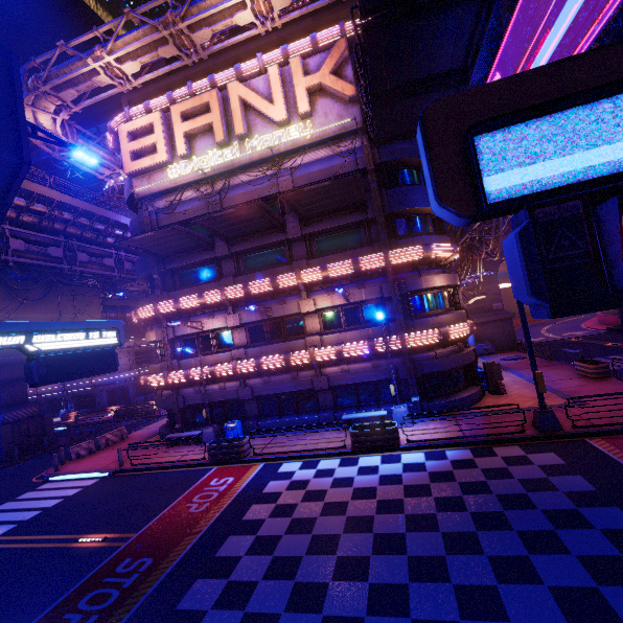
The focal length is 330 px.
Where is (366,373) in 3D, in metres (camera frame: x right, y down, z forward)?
(3.18, 3.61, 19.57)

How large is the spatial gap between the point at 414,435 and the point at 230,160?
18.4 meters

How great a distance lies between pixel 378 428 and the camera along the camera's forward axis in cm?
1572

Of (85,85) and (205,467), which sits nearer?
(205,467)

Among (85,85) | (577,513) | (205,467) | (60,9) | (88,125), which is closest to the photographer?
(577,513)

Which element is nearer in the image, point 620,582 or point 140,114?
point 620,582

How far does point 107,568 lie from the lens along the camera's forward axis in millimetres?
10051

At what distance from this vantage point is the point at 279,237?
20.9 meters

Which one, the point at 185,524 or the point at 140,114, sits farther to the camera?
the point at 140,114

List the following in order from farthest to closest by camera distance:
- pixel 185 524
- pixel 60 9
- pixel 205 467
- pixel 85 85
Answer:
pixel 60 9 > pixel 85 85 > pixel 205 467 > pixel 185 524

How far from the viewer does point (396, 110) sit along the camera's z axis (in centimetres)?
1641

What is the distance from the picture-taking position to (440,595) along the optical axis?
718 cm

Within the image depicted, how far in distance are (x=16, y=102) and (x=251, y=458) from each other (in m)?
15.8

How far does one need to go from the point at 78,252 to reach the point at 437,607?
104 feet

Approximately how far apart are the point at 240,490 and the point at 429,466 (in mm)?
7639

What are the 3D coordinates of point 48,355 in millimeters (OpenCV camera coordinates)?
(-6870, 1157, 8610)

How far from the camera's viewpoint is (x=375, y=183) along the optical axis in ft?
63.7

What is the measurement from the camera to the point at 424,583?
24.8 ft

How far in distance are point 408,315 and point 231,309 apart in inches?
429

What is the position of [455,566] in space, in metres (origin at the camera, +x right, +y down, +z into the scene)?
(3.35, 5.94, 7.92)

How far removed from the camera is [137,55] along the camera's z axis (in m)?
20.3

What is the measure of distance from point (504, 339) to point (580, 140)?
40.1 m

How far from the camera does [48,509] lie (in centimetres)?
1521
